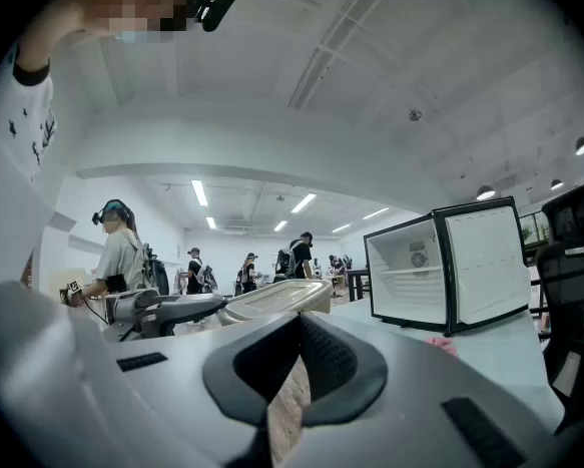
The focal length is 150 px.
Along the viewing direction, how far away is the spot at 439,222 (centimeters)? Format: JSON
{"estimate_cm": 41}

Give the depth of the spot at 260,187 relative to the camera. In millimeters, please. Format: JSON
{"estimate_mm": 3523}

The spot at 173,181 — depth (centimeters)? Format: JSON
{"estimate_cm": 282}

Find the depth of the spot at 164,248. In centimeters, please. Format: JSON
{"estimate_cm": 374}

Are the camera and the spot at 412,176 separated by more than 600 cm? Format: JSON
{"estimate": false}

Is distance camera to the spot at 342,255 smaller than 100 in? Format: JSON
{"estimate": false}

